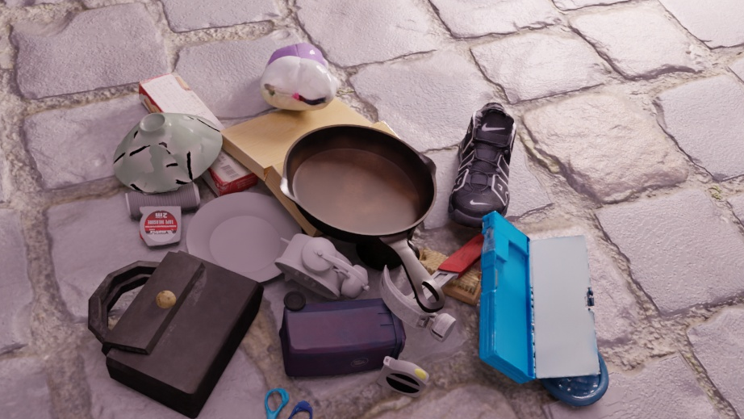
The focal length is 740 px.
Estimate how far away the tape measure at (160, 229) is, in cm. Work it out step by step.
Opposite edges: (138, 226), (182, 226)
True span ≈ 6.5 cm
Apparent span = 182 - 138 = 44 px
Distance = focal length * true span / apparent span = 740 * 6.5 / 44 = 109.3 cm
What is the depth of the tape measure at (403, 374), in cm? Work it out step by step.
Opposite edges: (380, 370), (426, 384)
True span ≈ 6.4 cm
Apparent span = sqrt((426 - 380)^2 + (384 - 370)^2) = 48 px
Distance = focal length * true span / apparent span = 740 * 6.4 / 48 = 98.7 cm
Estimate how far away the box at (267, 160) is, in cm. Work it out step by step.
Opposite edges: (222, 130), (394, 134)
True span ≈ 28.1 cm
Apparent span = sqrt((394 - 222)^2 + (134 - 130)^2) = 172 px
Distance = focal length * true span / apparent span = 740 * 28.1 / 172 = 120.9 cm
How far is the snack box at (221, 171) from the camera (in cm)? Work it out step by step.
Opposite edges: (153, 77), (244, 190)
True span ≈ 24.3 cm
Apparent span = sqrt((244 - 153)^2 + (190 - 77)^2) = 145 px
Distance = focal length * true span / apparent span = 740 * 24.3 / 145 = 124.0 cm
